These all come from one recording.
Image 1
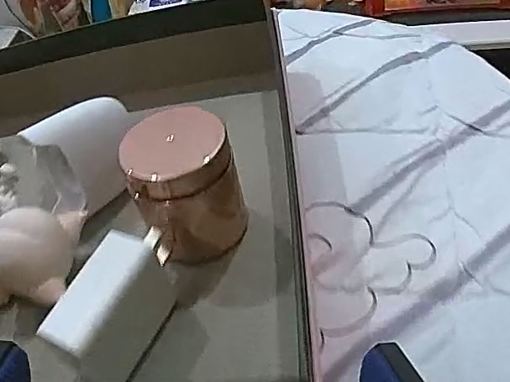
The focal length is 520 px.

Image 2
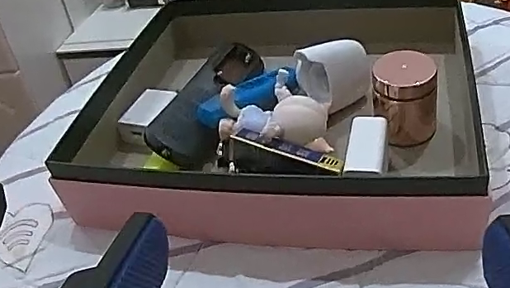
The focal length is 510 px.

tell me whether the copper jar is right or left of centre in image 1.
Left.
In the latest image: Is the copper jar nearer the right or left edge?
Right.
